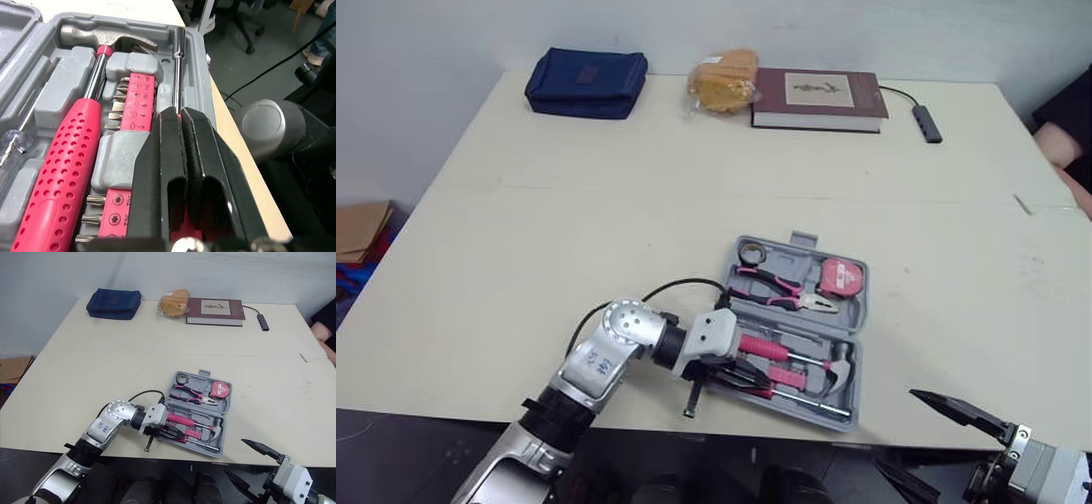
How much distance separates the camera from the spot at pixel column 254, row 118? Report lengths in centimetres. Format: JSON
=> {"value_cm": 30.8}
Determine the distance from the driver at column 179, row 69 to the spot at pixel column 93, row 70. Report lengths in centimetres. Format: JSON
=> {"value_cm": 6.0}
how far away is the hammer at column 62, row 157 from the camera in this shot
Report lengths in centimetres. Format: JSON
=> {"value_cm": 9.6}
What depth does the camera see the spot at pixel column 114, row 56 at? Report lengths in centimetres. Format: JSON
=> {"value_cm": 15.0}
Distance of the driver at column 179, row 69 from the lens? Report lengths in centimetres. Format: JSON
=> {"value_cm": 14.1}
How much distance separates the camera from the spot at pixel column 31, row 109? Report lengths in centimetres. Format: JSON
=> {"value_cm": 12.1}
